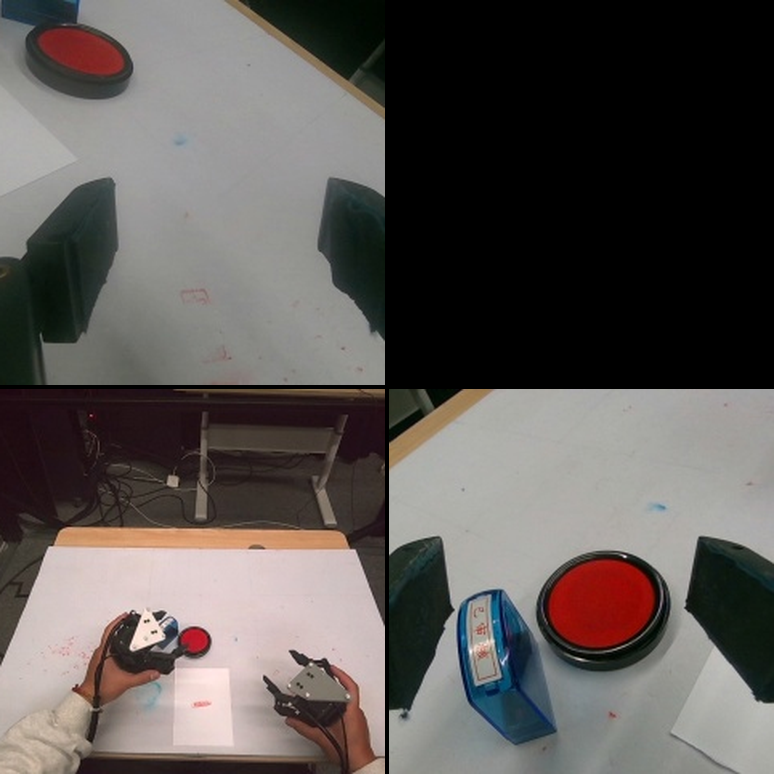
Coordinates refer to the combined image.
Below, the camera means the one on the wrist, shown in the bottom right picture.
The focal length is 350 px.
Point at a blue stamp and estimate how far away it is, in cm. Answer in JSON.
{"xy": [505, 665], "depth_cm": 12.3}
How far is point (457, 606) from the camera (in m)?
0.22
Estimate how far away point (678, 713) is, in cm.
15.2
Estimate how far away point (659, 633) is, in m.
0.17
